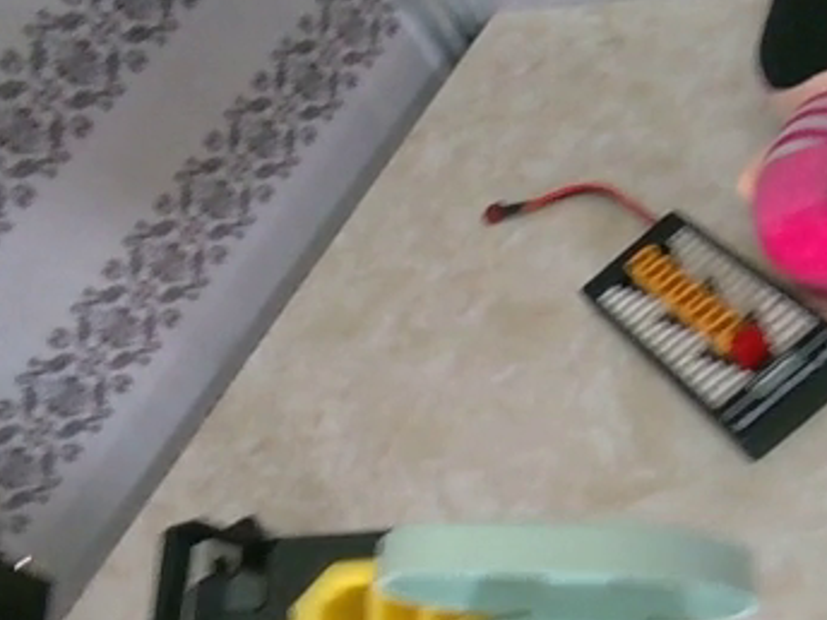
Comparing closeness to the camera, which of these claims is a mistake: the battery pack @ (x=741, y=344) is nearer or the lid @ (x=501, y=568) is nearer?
the battery pack is nearer
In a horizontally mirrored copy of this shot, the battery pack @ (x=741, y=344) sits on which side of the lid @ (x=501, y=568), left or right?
left
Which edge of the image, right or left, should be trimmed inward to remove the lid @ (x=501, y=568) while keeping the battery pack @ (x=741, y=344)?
left
